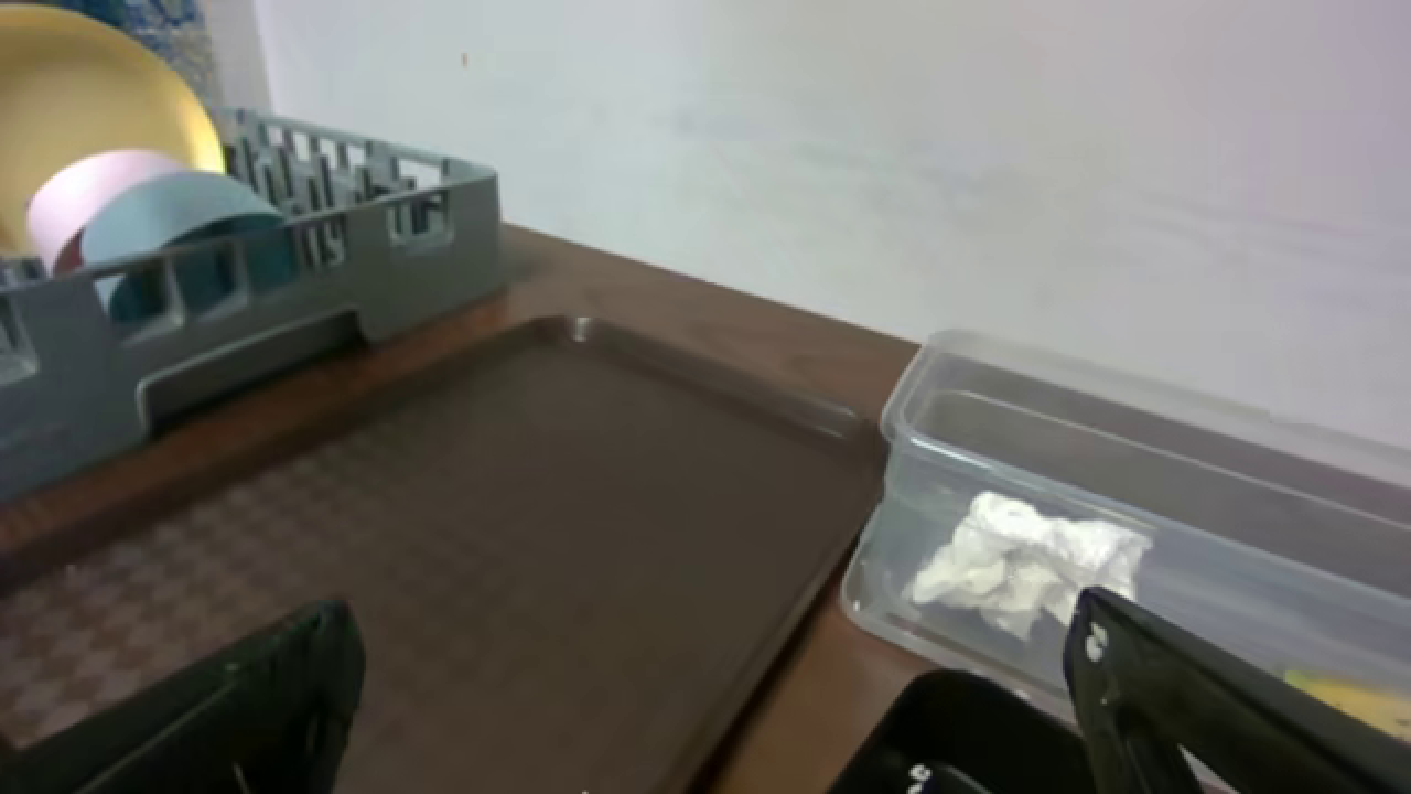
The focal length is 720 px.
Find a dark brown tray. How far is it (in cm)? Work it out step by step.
Location: (576, 521)
Opposite edges: (91, 552), (839, 558)
Apparent size = sqrt((839 - 91)^2 + (558 - 552)^2) = 748 px
True size: about 35.1 cm
Distance = focal length * true size / apparent size = 720 * 35.1 / 748 = 33.8 cm
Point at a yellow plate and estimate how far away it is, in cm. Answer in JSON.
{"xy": [95, 98], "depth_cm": 51.4}
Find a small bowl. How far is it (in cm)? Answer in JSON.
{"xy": [95, 179], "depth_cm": 40.7}
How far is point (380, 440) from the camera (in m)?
0.417
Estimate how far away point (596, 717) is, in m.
0.274
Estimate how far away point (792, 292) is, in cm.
65.4
